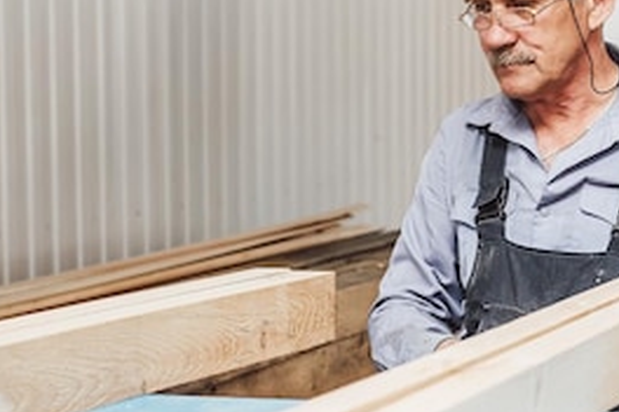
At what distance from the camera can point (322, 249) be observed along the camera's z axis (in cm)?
556

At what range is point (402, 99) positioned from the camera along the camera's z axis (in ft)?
21.5

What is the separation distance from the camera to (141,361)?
2.25 meters

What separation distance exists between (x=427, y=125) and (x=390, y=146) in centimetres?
41

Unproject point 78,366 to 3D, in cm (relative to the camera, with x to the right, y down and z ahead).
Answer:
(-28, 20, 211)

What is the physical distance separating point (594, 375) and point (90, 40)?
271 centimetres

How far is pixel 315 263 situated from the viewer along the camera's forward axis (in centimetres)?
517

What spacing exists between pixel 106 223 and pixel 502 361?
2.87 m

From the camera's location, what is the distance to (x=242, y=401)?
7.27ft

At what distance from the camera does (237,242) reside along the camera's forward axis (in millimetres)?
4963

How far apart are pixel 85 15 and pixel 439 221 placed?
1.37 m

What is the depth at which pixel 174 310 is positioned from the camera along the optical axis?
7.52 ft

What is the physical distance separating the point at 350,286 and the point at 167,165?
2.03 ft

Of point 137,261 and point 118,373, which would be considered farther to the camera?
point 137,261

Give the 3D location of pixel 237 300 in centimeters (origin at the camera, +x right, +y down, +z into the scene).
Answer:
(-10, 13, 242)

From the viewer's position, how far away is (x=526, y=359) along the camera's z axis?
1.75 metres

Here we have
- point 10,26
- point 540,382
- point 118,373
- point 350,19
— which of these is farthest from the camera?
point 350,19

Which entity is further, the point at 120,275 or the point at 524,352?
the point at 120,275

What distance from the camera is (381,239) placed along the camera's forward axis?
19.8 ft

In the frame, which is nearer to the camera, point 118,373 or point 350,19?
point 118,373

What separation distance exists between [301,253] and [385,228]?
1.23 metres

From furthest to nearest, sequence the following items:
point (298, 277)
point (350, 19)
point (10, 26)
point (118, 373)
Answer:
point (350, 19) → point (10, 26) → point (298, 277) → point (118, 373)

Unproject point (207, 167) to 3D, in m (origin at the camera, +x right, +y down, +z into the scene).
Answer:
(-0.30, -0.11, 5.07)
